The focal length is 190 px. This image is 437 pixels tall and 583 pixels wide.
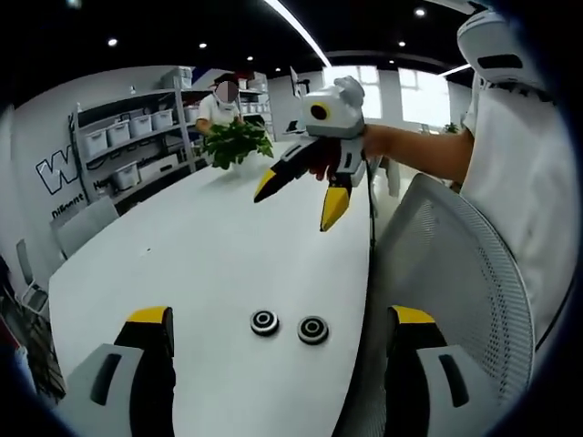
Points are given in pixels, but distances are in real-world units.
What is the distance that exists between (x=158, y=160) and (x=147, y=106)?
0.91 metres

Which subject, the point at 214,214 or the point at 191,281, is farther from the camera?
the point at 214,214

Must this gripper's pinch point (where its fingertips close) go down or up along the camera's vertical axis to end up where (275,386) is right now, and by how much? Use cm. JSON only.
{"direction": "down", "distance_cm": 15.2}

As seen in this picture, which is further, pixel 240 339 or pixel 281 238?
pixel 281 238

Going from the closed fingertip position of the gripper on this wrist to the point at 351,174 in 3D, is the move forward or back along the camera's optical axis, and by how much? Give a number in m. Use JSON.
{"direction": "forward", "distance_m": 0.093}

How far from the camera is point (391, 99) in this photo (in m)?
3.91

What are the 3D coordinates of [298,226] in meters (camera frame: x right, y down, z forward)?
(0.026, 0.011, 0.501)

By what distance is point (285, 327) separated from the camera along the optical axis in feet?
0.86

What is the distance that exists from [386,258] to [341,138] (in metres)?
0.23

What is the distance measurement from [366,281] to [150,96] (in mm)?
2771

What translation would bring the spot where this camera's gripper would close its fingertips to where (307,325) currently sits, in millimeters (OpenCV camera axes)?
(24, 86, 127)

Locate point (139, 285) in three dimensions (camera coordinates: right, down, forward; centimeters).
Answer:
(-36.5, 15.6, 35.4)

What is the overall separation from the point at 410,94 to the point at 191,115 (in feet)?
17.17

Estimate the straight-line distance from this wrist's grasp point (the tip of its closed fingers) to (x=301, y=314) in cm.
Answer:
18.5

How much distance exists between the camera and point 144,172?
186.2 cm

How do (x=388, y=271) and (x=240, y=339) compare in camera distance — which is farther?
(x=388, y=271)

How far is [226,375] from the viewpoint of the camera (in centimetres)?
19.4

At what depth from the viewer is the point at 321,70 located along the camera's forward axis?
14.124 ft

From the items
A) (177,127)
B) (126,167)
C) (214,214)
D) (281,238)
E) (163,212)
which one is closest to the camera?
(281,238)

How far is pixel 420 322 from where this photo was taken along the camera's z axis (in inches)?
2.92

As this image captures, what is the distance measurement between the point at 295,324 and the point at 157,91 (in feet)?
8.86

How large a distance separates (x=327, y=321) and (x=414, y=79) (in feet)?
19.77

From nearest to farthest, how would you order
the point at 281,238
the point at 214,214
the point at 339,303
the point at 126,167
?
the point at 339,303
the point at 281,238
the point at 214,214
the point at 126,167

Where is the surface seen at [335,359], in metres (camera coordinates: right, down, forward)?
(0.064, 0.183, 0.206)

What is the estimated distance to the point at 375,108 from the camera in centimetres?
422.5

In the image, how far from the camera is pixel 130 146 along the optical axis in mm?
1674

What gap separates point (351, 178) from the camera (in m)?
0.21
